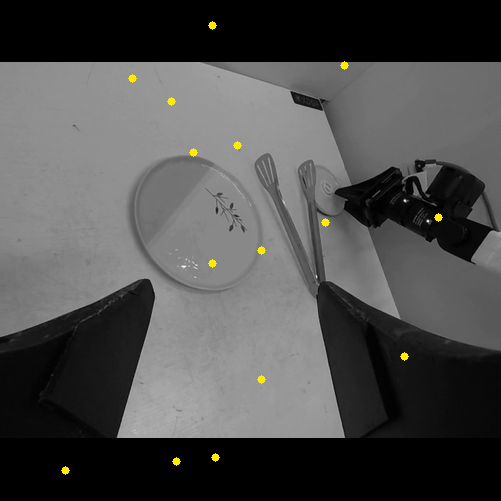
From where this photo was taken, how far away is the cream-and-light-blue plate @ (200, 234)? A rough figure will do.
The estimated depth of the cream-and-light-blue plate @ (200, 234) from the camera is 44 centimetres.
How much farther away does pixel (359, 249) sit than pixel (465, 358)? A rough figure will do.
Subtracting the depth of pixel (465, 358) from that of pixel (359, 249) gives 63 centimetres.
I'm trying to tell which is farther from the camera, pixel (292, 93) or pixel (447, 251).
Given pixel (292, 93) and pixel (447, 251), the farther one from the lens is pixel (292, 93).
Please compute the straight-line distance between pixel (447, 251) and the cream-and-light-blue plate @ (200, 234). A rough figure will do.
The distance of pixel (447, 251) from the cream-and-light-blue plate @ (200, 234) is about 40 centimetres.
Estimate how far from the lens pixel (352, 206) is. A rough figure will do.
Pixel (352, 206) appears at a camera distance of 65 centimetres.
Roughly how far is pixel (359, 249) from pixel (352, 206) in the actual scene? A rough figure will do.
The 3D distance between pixel (359, 249) and pixel (352, 206) comes to 10 centimetres.
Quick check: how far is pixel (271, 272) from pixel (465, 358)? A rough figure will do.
The direct distance between pixel (271, 272) and pixel (465, 358) works out to 46 centimetres.
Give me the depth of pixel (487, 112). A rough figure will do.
Pixel (487, 112) lies at roughly 57 centimetres from the camera.
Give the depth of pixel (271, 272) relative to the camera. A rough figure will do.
Pixel (271, 272) is at a depth of 51 centimetres.
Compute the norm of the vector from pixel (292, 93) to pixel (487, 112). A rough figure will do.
The estimated distance from pixel (487, 112) to pixel (292, 93) is 39 centimetres.
